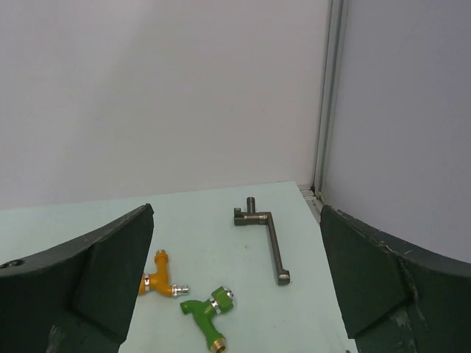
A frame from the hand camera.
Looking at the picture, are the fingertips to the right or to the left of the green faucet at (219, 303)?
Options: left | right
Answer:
right
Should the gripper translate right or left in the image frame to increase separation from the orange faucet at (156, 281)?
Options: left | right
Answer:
right
